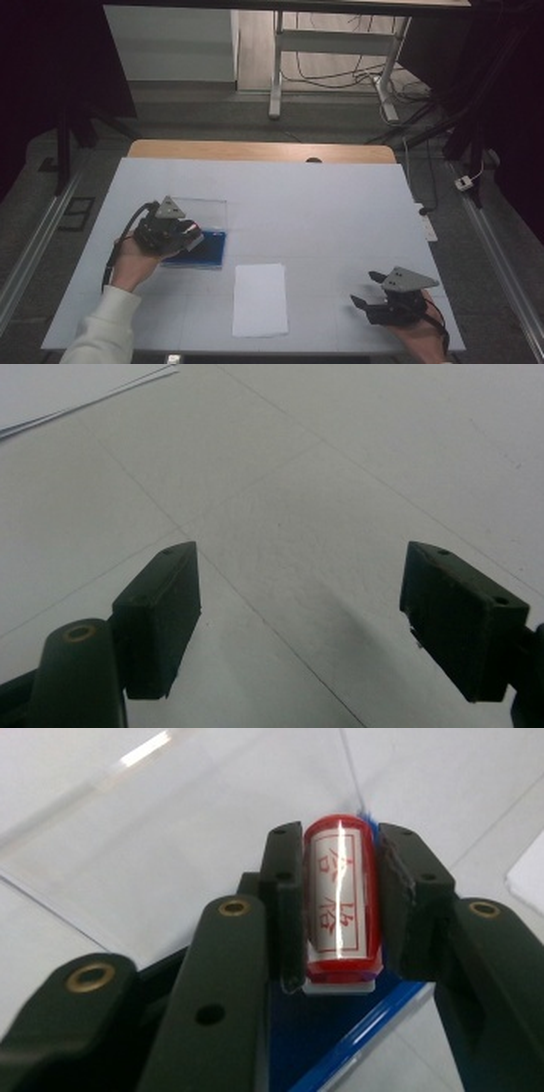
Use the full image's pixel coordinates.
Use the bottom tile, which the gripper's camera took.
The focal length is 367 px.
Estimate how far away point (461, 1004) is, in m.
0.074
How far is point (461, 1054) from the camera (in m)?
0.073
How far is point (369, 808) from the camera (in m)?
0.215
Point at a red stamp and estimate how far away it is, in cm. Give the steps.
Position in the image: (342, 896)
Edge pixels: (343, 815), (343, 992)
Apparent span = 992 - 815 = 177 px
Actual span ≈ 5.3 cm
Depth = focal length × actual span / apparent span = 367 × 5.3 / 177 = 11.0 cm
